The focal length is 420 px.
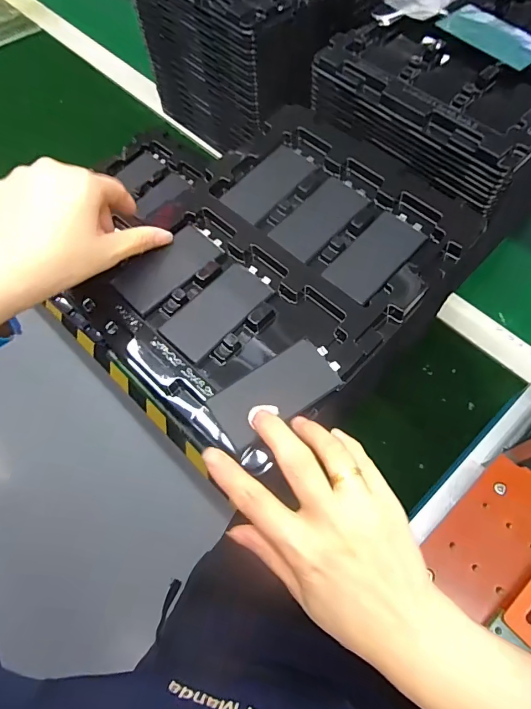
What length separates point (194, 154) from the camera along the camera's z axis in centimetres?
60.8

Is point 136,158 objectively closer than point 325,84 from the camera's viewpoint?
No

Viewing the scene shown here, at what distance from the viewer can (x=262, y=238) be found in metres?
0.357

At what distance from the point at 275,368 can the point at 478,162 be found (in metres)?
0.244

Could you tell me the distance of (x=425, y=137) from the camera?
14.57 inches

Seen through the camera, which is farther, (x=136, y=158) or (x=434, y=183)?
(x=136, y=158)

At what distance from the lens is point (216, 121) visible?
0.581 metres

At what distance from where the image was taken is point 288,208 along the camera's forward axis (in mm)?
367

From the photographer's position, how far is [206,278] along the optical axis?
344mm

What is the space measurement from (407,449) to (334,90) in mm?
358

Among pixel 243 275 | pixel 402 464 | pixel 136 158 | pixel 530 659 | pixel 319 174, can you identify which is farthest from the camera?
pixel 136 158

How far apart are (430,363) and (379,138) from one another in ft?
0.770

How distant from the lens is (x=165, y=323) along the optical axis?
33.1cm

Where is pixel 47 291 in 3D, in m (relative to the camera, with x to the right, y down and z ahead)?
(-0.140, -0.040, 0.284)

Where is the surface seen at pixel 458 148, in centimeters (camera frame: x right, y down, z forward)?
(16.1, -17.1, 35.4)

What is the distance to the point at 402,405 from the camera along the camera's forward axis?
1.483 feet

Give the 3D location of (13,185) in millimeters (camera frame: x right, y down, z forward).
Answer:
(-164, -110, 292)

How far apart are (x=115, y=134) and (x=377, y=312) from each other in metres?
0.548

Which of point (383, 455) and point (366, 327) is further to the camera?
point (383, 455)

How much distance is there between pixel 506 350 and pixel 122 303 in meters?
0.403

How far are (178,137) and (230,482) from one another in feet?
1.799

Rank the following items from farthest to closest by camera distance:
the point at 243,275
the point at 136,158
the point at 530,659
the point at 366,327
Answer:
the point at 136,158, the point at 243,275, the point at 366,327, the point at 530,659

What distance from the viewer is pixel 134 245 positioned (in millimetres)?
328
